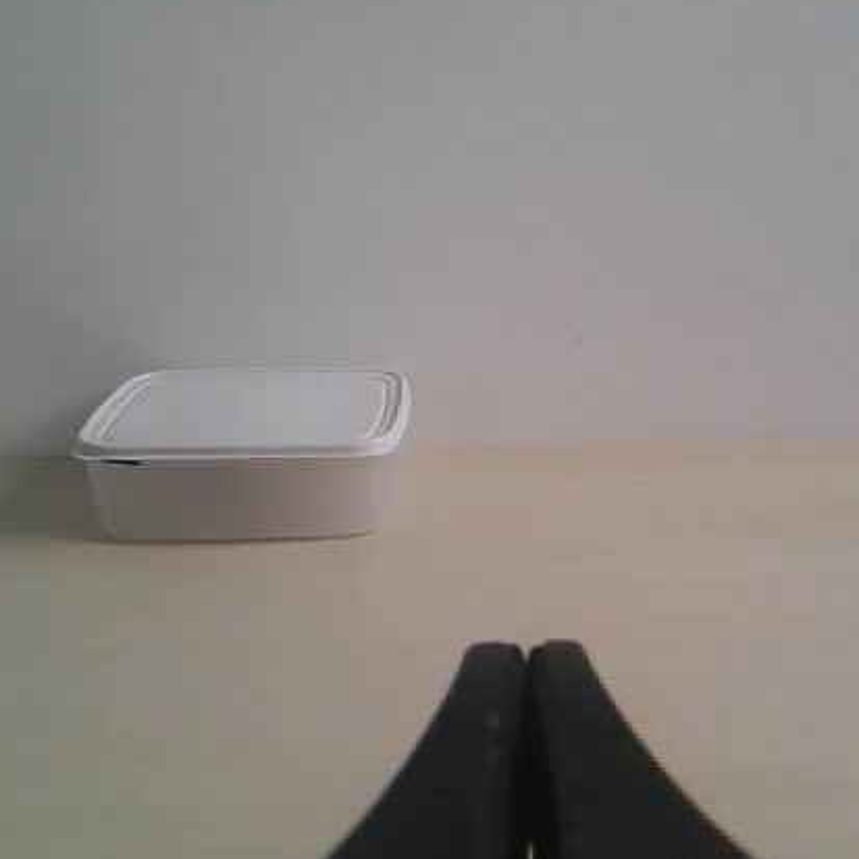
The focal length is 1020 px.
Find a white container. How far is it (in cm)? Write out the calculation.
Position in the image: (209, 452)
Edges: (75, 454), (398, 454)
Span in pixels = 398 − 75 = 323 px
Actual span ≈ 17.8 cm
Distance = focal length × actual span ÷ span in pixels = 1020 × 17.8 ÷ 323 = 56.2 cm
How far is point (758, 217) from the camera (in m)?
0.65
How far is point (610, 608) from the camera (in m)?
0.54
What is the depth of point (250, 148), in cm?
61.4
